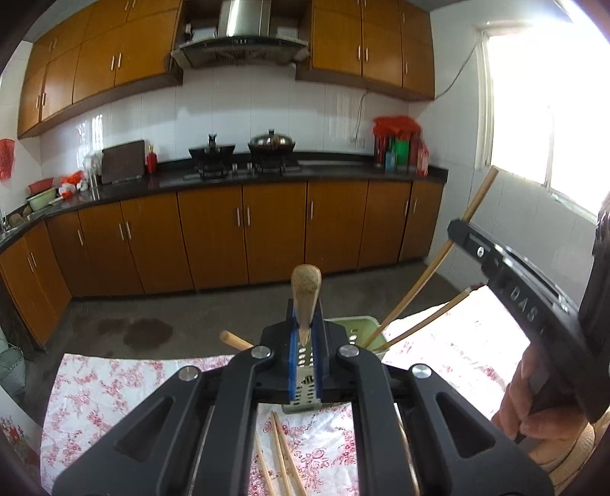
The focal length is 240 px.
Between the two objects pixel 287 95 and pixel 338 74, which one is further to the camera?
pixel 287 95

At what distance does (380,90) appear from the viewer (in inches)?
63.83

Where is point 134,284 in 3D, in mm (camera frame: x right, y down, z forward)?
(-1152, 245, 1283)

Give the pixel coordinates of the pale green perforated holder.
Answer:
[349, 332]

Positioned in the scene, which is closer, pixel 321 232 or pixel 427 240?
pixel 321 232

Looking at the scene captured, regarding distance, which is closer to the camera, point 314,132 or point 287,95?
point 287,95

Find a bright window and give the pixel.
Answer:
(549,115)

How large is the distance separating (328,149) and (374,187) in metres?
0.624

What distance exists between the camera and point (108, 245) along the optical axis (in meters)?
1.109

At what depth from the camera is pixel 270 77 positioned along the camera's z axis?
145.7cm

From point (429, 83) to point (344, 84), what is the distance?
74.7 cm

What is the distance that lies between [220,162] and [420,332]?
140.8 centimetres

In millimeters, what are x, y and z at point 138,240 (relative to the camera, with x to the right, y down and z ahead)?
(-1010, -51, 1172)

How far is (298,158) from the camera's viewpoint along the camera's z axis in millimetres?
1812

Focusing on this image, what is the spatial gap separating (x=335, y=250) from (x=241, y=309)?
74.0cm

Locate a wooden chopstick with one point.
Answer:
(305, 294)

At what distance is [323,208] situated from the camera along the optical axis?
4.732 feet

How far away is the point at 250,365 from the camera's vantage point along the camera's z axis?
6.7cm

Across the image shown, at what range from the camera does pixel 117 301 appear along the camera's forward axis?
1.302 m

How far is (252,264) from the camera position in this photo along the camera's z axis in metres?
1.486

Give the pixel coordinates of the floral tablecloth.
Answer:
(99, 397)
